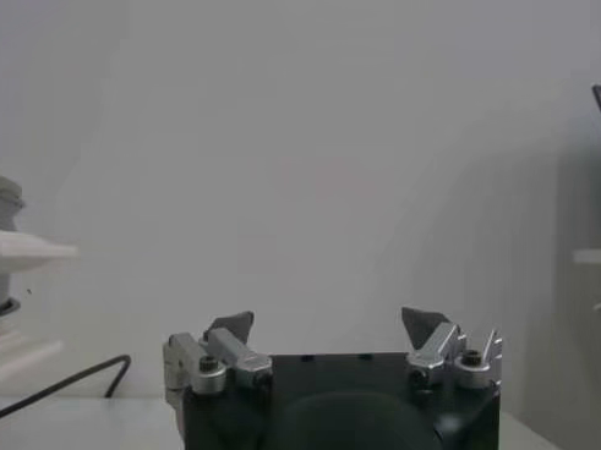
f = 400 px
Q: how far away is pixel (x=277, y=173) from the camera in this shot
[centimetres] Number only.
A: 56.7
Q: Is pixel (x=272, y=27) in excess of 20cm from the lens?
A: yes
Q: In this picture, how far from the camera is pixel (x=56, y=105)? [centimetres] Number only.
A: 54.8
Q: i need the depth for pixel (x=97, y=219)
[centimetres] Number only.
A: 54.2
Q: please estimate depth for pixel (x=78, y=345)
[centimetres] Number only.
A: 52.6
